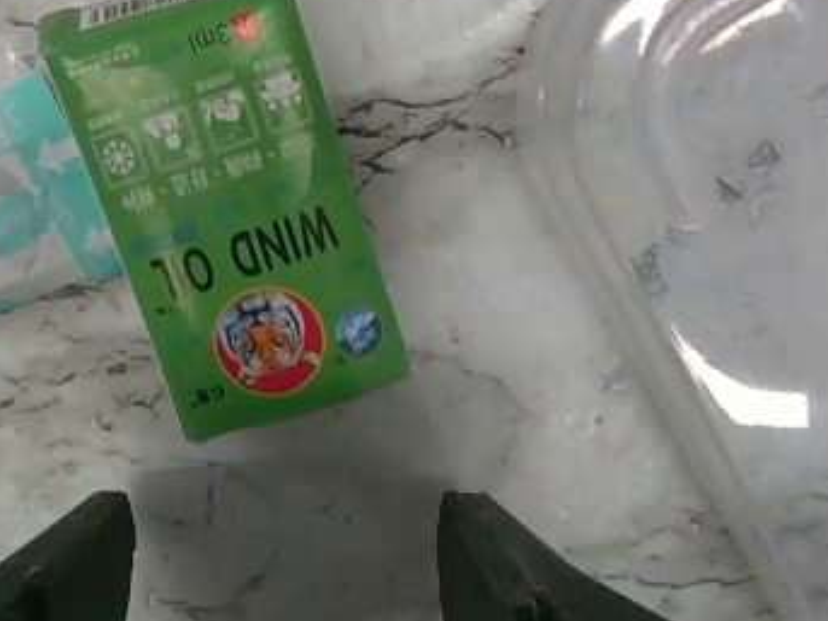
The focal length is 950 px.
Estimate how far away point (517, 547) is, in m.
0.12
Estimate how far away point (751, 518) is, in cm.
15.6
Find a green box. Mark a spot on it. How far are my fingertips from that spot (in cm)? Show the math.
Where the fingertips would meet: at (284, 510), depth ≈ 14.9 cm
Green box: at (187, 85), depth ≈ 12.0 cm
Ahead = object depth - fingertip depth = 12.0 - 14.9 = -2.9 cm
Right of the fingertips ≈ -1.1 cm
Down from the fingertips ≈ -5.7 cm
Straight-line distance = sqrt(ahead^2 + right^2 + down^2) = sqrt((-2.9)^2 + (-1.1)^2 + (-5.7)^2) = 6.5 cm
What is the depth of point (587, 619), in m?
0.09
